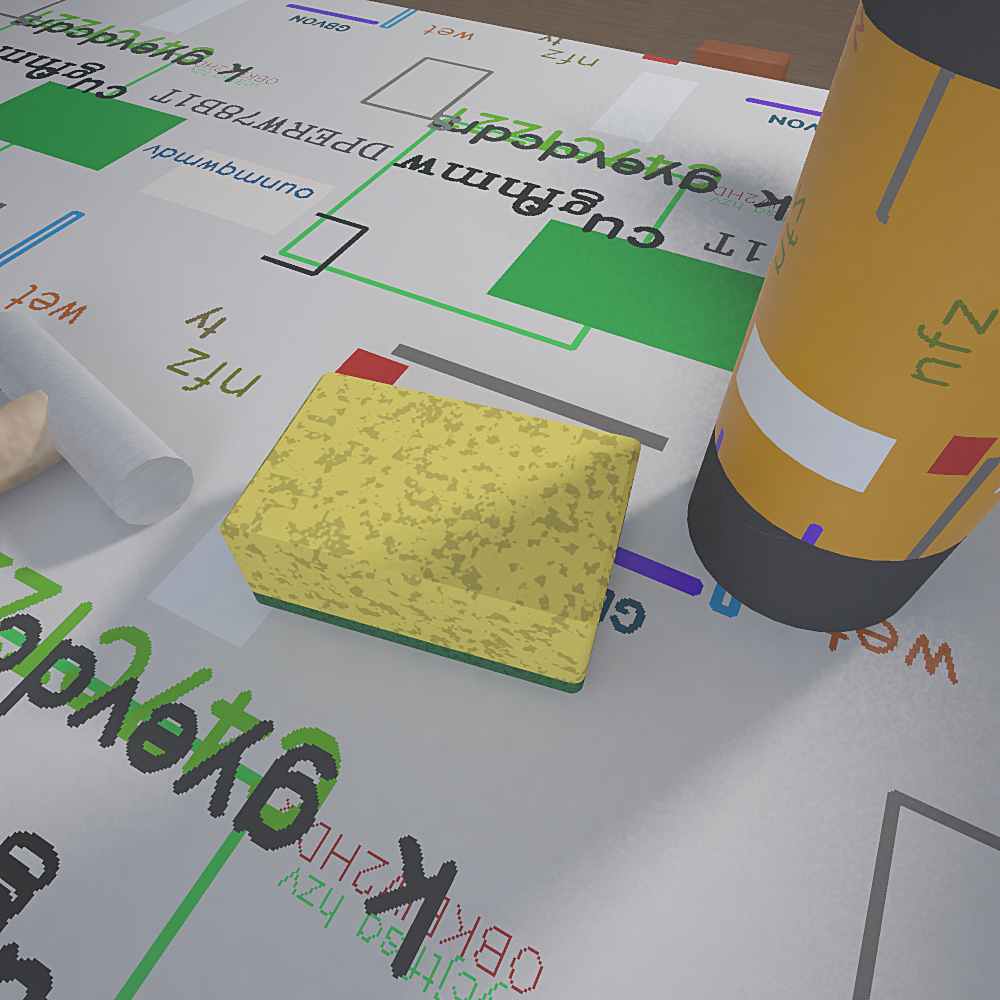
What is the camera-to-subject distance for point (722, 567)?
221 mm

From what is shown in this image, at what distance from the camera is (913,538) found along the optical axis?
17.7cm

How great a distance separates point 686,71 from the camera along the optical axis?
0.472 m

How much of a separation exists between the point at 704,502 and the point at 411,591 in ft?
0.320

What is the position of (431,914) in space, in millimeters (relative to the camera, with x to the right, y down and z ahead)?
(-16, 100, 170)

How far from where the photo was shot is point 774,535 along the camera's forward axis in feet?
0.639

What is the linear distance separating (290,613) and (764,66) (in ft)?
6.168

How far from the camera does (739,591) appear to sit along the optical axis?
22.0 centimetres

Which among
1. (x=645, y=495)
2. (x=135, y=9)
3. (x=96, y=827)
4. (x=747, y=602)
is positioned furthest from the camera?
(x=135, y=9)

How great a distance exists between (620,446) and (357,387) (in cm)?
8.5

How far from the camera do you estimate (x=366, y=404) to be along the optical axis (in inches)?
8.68

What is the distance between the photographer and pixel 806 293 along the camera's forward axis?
152mm

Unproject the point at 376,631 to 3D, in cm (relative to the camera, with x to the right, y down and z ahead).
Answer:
(-3.7, 3.9, 21.1)

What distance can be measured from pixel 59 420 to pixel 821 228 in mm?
235

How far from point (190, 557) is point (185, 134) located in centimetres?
30.8

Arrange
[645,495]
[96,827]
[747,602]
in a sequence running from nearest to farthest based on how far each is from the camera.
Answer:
[96,827] < [747,602] < [645,495]

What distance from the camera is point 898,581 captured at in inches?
7.66

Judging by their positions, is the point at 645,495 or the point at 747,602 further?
the point at 645,495

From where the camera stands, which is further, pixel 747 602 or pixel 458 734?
pixel 747 602

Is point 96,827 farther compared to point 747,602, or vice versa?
point 747,602

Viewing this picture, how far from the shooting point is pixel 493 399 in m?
0.279

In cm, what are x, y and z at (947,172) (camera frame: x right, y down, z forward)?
(7.4, -5.4, 11.7)

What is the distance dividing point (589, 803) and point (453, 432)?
0.110 metres
